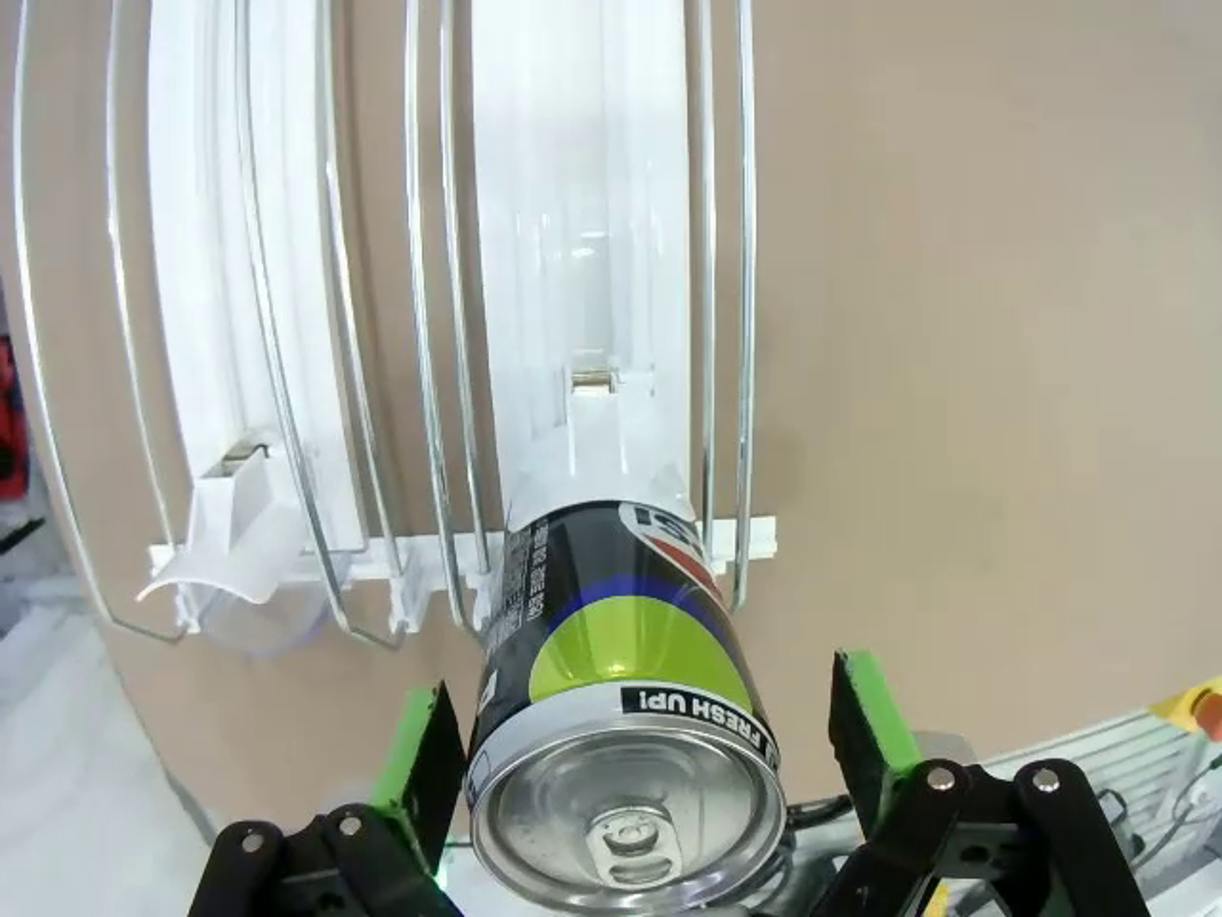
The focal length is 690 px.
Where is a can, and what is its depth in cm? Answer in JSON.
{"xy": [625, 793], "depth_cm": 9.8}
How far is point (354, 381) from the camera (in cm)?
21.9
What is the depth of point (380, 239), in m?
0.203
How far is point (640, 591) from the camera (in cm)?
12.2
